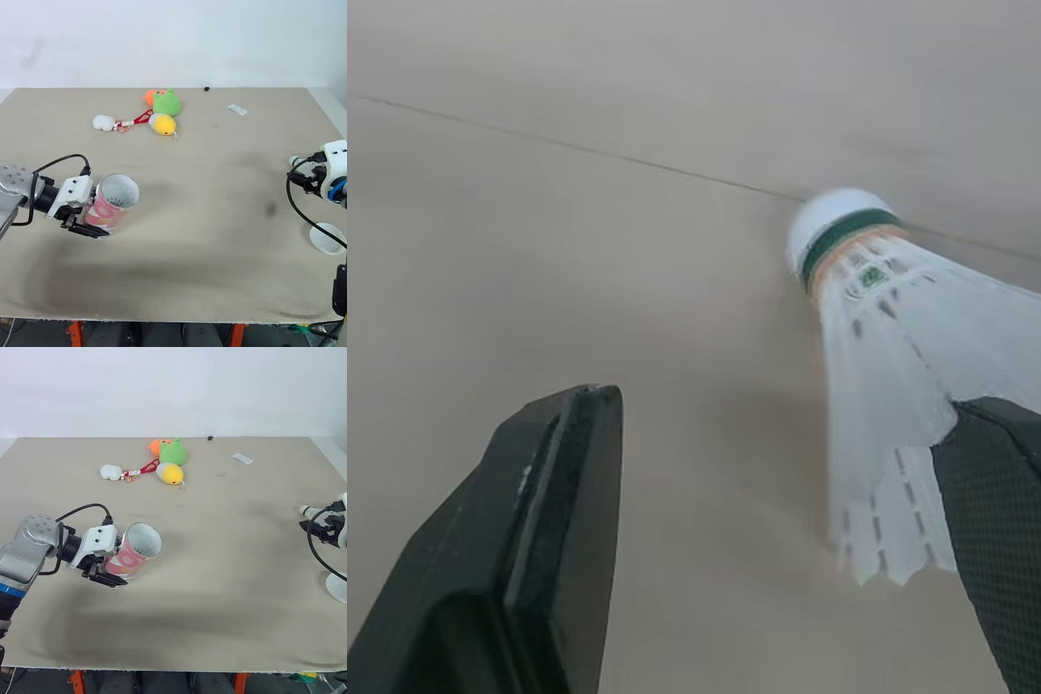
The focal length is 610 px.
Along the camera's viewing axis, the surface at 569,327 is 122 millimetres out.
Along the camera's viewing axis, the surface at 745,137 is 156 millimetres out.
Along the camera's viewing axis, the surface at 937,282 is 127 millimetres out.
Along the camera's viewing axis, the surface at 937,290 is 125 millimetres out.
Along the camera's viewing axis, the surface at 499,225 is 135 millimetres out.
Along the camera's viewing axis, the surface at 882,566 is 99 millimetres out.
